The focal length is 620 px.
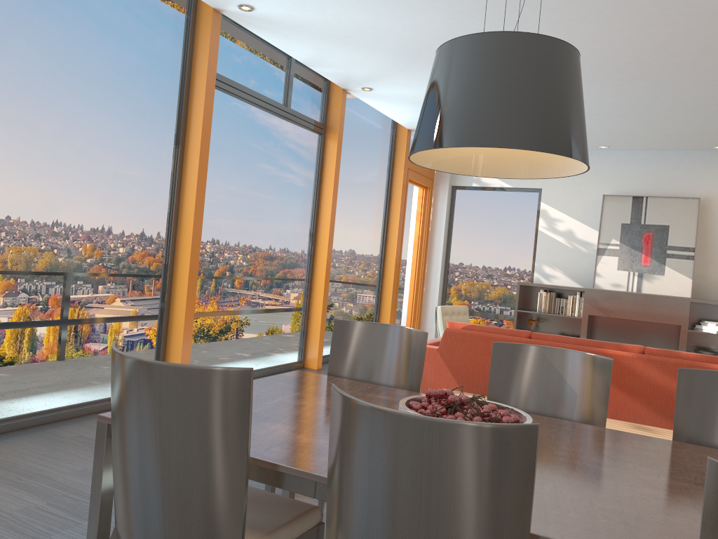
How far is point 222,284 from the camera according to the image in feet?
18.5

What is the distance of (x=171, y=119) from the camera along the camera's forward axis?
4903 millimetres

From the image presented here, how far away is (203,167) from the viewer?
16.4ft

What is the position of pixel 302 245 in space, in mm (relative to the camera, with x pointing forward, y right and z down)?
(6821, -619, -206)

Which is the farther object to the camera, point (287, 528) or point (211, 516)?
point (287, 528)

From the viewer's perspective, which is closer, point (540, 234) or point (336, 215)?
point (336, 215)

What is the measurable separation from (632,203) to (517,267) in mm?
1845

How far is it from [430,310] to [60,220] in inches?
259

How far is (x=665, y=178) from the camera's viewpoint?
853cm

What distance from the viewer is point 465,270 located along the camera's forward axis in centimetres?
980

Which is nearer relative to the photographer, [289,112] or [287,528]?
[287,528]

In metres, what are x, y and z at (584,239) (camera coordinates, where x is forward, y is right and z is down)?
(8.96, 3.25, -0.35)

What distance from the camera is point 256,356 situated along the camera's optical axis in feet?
20.4

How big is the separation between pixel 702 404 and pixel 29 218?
3.78 m

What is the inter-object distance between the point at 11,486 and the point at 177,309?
2086mm

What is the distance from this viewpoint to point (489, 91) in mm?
1756

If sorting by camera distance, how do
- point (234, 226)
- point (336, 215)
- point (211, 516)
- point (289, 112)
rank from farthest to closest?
1. point (336, 215)
2. point (289, 112)
3. point (234, 226)
4. point (211, 516)

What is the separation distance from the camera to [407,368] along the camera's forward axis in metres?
2.86

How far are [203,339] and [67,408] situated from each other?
1407 mm

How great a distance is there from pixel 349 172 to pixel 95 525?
611 cm

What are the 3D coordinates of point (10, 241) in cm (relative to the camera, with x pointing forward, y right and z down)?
(379, -213, -14)

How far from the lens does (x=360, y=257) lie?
812cm

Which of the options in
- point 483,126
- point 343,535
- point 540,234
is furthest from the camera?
point 540,234
